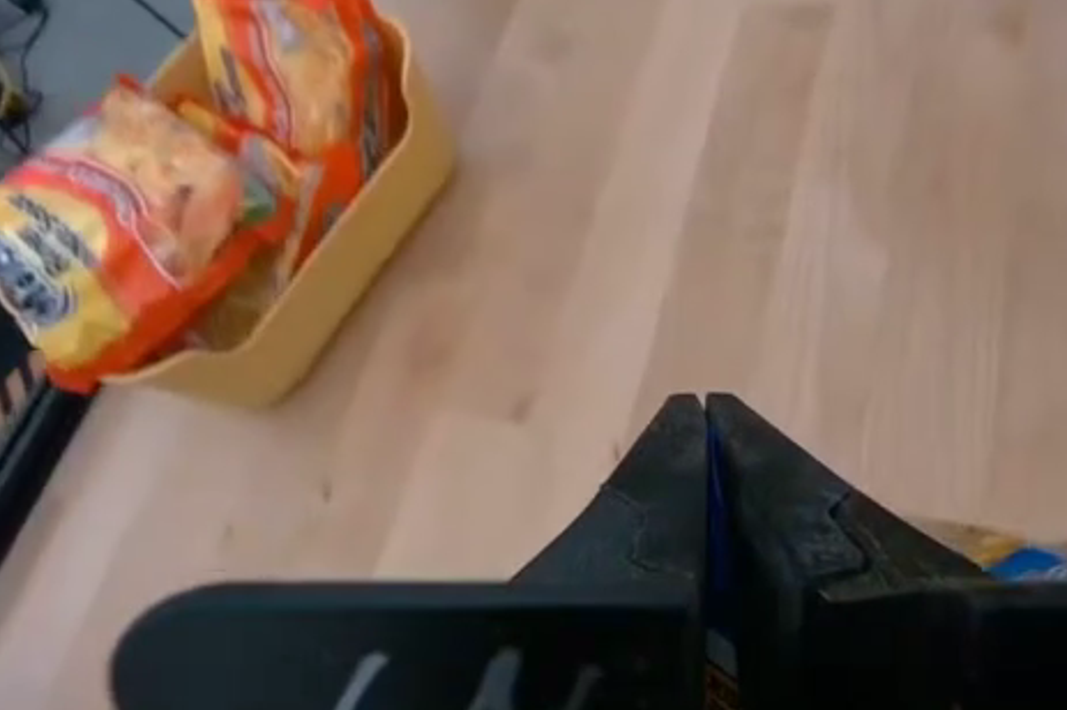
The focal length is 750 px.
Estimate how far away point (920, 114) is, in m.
0.346
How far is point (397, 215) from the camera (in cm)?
37.0
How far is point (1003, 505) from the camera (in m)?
0.265
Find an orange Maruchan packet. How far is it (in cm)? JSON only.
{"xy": [102, 243], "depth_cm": 30.3}
